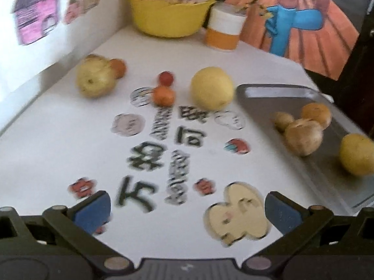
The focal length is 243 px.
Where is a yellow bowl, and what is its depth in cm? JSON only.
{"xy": [168, 13], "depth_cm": 45.0}
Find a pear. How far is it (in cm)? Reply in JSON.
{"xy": [211, 87], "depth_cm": 29.5}
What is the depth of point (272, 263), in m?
0.057
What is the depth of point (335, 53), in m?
0.838
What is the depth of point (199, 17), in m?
0.494
